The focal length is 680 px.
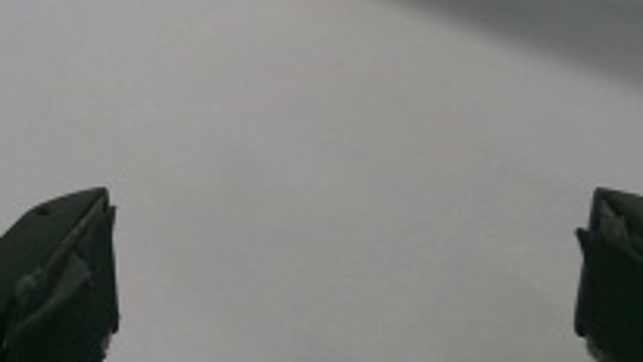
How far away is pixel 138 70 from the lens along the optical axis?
23.3 cm

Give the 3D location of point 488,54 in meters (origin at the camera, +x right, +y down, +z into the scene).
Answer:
(0.052, -0.040, 0.216)

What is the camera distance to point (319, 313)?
7.22 inches

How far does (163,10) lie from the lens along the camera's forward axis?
0.804ft

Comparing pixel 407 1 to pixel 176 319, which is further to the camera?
pixel 407 1

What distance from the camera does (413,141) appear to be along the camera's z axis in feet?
0.673

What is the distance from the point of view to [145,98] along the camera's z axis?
0.743 ft

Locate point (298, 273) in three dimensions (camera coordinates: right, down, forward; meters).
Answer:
(-0.007, 0.026, 0.190)

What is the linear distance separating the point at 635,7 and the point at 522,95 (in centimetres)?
4.8

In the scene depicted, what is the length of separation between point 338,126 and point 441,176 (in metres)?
0.036

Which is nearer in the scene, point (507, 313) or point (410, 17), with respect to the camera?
point (507, 313)

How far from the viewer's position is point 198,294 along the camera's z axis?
0.623 ft

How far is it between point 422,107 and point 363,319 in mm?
69

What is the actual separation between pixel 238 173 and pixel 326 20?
0.209ft

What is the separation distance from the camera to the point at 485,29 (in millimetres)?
221

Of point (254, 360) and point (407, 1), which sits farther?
point (407, 1)

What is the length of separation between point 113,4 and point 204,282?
0.393 ft

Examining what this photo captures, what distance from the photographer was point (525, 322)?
0.575 ft

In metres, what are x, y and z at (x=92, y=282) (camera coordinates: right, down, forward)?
(-0.029, 0.013, 0.086)

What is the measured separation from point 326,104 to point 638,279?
0.141m

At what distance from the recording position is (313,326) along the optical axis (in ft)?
0.596
